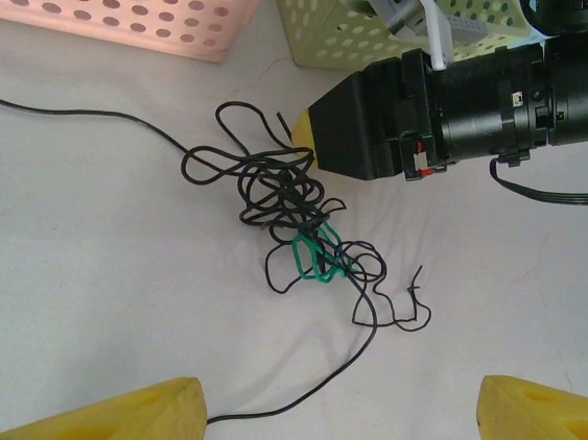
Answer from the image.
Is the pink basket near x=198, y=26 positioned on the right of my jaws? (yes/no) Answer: no
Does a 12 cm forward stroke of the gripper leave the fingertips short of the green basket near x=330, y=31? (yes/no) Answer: yes
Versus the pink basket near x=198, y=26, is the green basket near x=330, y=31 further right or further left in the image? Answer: right
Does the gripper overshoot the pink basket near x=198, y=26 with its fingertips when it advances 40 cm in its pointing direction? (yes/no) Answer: yes
